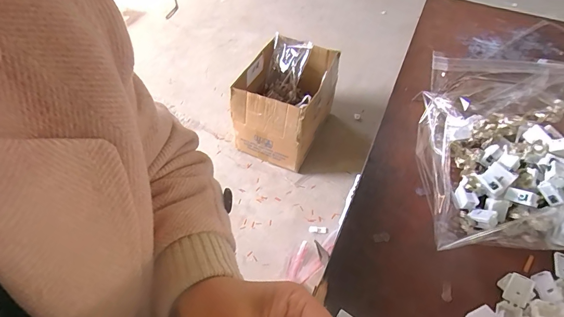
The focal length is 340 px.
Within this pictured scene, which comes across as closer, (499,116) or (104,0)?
(104,0)

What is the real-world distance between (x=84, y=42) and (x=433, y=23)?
0.614m

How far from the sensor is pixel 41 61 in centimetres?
20.0

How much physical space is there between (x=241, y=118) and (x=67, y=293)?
3.320 feet

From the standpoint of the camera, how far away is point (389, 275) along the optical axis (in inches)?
13.70

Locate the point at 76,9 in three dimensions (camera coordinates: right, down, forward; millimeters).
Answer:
(-126, -91, 208)

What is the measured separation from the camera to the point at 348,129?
4.796 ft

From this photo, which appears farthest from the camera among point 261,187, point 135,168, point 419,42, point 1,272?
point 261,187

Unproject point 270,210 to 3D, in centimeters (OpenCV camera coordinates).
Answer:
(-4.1, 18.5, 119.4)

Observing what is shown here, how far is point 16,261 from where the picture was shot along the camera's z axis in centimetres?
17.5

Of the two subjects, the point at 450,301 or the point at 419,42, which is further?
the point at 419,42

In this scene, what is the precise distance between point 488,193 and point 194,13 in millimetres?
1965

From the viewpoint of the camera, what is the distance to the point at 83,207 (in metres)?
0.214

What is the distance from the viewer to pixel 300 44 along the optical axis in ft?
4.137

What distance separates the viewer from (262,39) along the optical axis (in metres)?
1.738

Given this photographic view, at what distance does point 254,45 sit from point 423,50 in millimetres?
1249

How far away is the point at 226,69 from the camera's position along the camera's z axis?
65.42 inches

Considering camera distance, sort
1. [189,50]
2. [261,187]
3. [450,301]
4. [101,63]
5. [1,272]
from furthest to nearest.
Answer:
[189,50] → [261,187] → [450,301] → [101,63] → [1,272]

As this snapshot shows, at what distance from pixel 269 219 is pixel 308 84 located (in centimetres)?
57.7

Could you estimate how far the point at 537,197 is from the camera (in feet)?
1.195

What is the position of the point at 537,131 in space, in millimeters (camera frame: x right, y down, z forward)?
(303, -32, 401)

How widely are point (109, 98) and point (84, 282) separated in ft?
0.380

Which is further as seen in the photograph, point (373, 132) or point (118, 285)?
point (373, 132)
